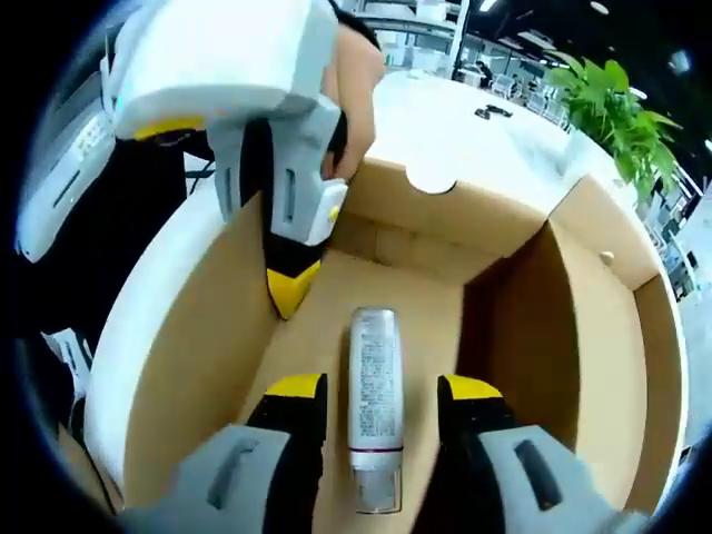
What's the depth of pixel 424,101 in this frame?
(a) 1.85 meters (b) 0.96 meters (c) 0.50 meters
c
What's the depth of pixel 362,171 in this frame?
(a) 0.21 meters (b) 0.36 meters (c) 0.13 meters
c
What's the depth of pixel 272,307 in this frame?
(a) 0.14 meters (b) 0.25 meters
a
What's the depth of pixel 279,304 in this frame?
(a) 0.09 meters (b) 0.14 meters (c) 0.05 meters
b
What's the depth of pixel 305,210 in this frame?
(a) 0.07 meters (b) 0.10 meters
b
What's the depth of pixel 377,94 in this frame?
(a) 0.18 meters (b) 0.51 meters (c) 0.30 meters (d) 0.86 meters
b
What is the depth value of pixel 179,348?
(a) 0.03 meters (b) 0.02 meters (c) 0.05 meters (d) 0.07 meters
d
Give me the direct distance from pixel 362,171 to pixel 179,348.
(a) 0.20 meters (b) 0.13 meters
b
